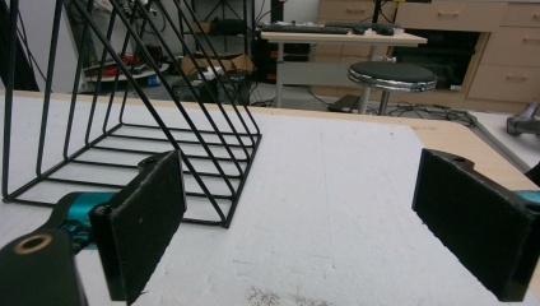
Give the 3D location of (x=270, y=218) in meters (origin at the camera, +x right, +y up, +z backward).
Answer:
(0.000, -0.053, -0.221)

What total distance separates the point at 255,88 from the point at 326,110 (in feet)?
2.65

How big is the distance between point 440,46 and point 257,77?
164.3 centimetres

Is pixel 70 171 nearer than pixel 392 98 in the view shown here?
Yes

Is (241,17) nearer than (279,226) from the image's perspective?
No

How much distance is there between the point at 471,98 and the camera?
227.3cm

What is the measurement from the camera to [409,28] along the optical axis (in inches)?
83.81

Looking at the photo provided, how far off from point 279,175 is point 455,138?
11.49 inches

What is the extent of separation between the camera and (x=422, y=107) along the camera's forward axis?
2334 mm

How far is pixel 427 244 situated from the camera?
0.20 metres

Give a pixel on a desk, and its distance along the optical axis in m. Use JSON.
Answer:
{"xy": [344, 38], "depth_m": 1.296}

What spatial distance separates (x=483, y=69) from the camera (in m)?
2.15

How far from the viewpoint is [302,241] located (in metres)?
0.20

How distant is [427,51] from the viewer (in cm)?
223.8

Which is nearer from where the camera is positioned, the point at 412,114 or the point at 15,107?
the point at 15,107

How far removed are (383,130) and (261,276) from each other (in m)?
0.28

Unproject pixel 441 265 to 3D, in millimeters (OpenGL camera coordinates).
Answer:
(115, -76, -184)

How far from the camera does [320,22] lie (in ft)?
7.46
